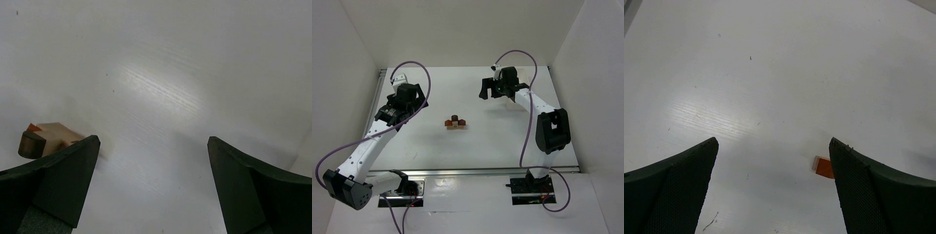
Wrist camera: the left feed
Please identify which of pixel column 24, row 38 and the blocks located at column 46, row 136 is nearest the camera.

The blocks located at column 46, row 136.

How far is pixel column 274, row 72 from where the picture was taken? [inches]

9.3 in.

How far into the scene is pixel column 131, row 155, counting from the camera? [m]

0.301 m.

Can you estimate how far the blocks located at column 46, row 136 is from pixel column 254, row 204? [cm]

28.5 cm.

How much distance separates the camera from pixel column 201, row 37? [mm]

266 mm.

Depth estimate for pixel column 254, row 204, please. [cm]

7.6 cm.

